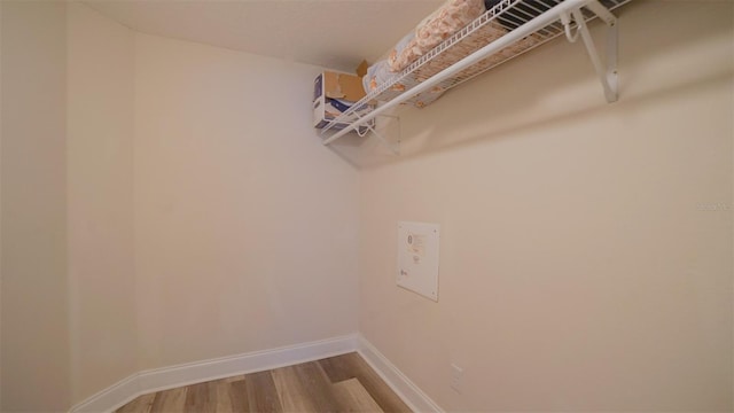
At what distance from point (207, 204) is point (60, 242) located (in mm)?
734

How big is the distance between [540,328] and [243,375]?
76.8 inches

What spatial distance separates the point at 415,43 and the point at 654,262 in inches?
42.5

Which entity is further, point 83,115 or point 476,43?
point 83,115

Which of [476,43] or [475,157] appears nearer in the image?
[476,43]

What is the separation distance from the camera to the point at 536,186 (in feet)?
3.86

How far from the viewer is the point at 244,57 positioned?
2.20 metres

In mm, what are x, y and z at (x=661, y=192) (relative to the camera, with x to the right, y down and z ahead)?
(796, -39, 844)

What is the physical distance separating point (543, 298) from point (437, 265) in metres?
0.58

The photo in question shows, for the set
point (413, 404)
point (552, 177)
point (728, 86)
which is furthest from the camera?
point (413, 404)

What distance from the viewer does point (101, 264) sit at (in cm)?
177

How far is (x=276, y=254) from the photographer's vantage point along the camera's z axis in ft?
7.55

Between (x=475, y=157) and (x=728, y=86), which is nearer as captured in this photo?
(x=728, y=86)

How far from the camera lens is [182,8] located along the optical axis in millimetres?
1711

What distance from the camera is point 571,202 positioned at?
106 cm

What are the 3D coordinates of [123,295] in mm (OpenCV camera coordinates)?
(-1471, 536, 1883)

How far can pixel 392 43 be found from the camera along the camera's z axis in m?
2.05

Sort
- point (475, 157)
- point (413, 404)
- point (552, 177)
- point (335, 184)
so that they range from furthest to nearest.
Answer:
1. point (335, 184)
2. point (413, 404)
3. point (475, 157)
4. point (552, 177)

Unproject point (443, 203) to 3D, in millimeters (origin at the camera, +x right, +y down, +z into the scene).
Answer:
(402, -15, 1643)

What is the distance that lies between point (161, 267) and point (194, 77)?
127 cm

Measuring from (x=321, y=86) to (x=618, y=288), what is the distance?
191 centimetres

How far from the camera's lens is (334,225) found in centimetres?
248

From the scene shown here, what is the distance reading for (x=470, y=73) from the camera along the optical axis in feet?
4.56
